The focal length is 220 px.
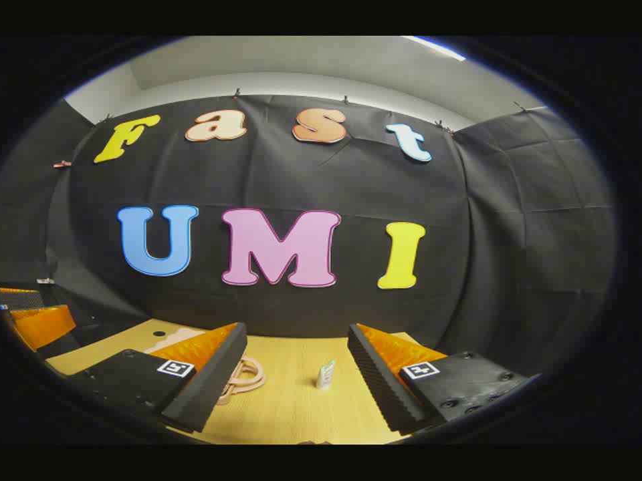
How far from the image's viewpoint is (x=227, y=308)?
0.66 meters

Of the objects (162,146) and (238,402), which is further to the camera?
(162,146)

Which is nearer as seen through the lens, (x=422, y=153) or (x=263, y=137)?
(x=263, y=137)

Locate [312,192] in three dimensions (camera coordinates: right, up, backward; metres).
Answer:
(-0.026, 0.184, -0.698)

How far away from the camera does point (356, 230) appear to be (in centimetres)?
71.8

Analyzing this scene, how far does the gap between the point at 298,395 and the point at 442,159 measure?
1218 millimetres

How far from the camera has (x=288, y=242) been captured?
0.67 m

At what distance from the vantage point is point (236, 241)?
641mm

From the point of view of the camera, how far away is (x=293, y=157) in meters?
0.70

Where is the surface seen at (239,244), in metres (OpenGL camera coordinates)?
(-0.260, -0.013, -0.643)

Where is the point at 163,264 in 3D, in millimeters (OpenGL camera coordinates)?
(-552, -96, -600)

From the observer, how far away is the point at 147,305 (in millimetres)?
610

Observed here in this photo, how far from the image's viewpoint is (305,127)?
2.451ft

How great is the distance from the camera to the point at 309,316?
710 millimetres

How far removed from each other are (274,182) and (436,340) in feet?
3.52

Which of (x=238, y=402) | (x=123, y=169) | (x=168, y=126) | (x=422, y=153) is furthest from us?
(x=422, y=153)

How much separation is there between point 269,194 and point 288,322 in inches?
20.05

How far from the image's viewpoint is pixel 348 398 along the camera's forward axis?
0.41 metres

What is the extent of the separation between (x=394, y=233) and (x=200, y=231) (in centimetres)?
67.5

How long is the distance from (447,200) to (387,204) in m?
0.34

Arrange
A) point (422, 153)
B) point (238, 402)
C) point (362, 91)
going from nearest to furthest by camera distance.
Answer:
point (238, 402), point (422, 153), point (362, 91)

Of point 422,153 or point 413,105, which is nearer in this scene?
point 422,153

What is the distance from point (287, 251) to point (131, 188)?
0.68 metres
